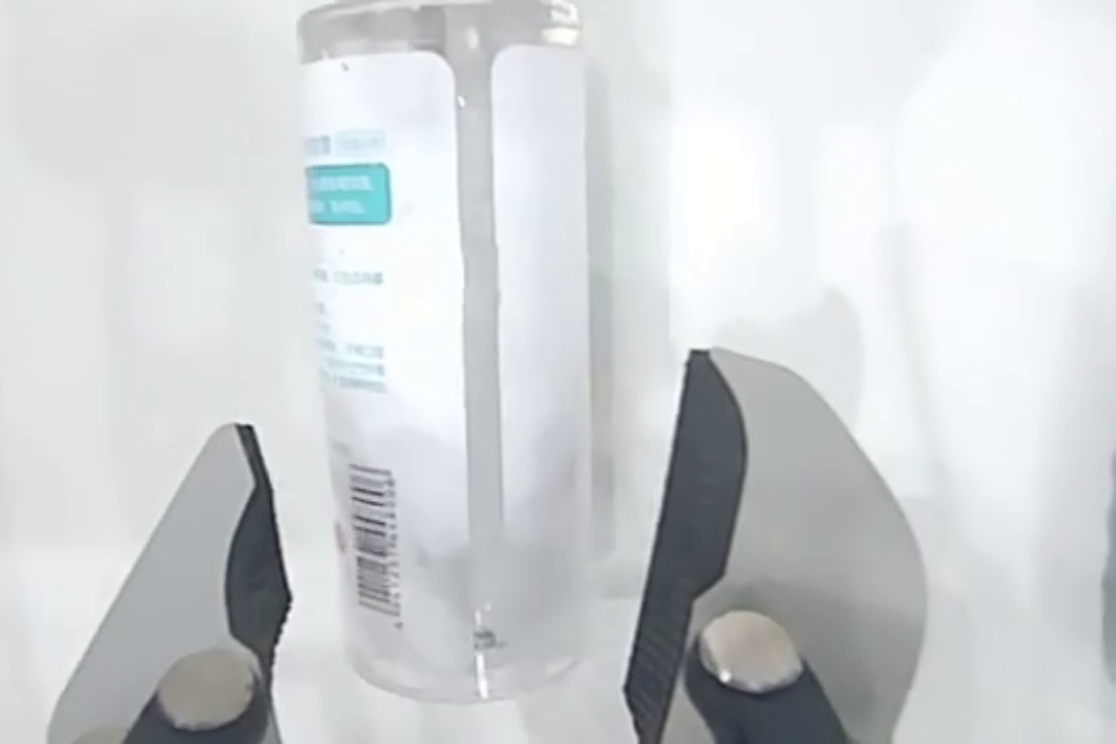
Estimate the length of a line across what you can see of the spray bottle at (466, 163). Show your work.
True size: about 3.9 cm
Edge pixels: (304, 169), (588, 159)
Apparent size = sqrt((588 - 304)^2 + (169 - 159)^2) = 284 px
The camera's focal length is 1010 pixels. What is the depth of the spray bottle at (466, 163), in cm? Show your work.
Depth = focal length * true size / apparent size = 1010 * 3.9 / 284 = 13.9 cm
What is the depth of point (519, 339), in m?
0.137
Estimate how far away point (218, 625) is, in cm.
9.4
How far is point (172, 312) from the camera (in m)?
0.195
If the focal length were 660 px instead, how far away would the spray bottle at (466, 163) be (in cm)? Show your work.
Depth = focal length * true size / apparent size = 660 * 3.9 / 284 = 9.1 cm
